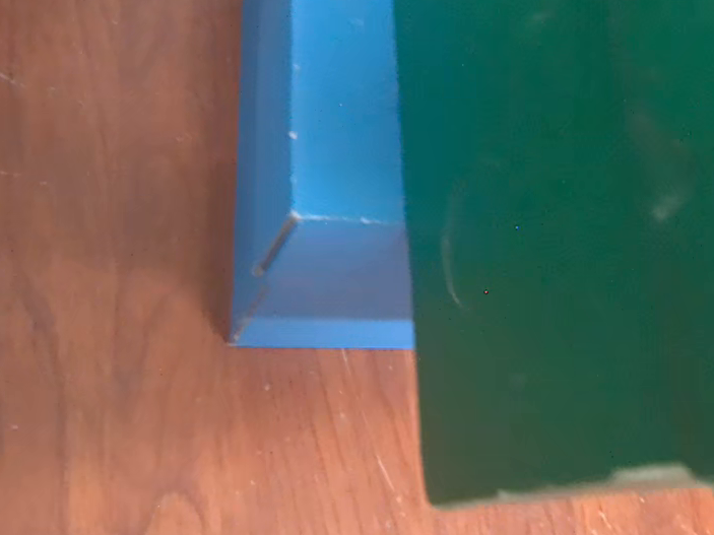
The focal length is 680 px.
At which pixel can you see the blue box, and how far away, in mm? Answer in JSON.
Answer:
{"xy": [319, 1], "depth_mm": 167}

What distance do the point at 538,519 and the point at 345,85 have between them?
0.191m

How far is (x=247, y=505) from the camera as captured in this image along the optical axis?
9.77 inches

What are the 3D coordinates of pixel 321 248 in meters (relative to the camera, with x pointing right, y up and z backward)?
(-0.007, 0.005, -0.167)

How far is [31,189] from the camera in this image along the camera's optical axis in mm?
255

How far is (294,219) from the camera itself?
0.152m

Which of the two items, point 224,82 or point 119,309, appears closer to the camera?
point 119,309

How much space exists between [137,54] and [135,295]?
3.60 inches

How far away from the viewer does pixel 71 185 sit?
0.851 feet

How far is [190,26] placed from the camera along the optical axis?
0.289 m

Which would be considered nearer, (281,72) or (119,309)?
(281,72)

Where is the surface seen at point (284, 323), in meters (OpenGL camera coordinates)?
(-0.022, -0.016, -0.233)

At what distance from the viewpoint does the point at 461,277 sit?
12.9cm

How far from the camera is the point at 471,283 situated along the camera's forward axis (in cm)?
12.6

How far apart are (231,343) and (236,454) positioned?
3.5 cm

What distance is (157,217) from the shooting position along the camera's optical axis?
0.265m
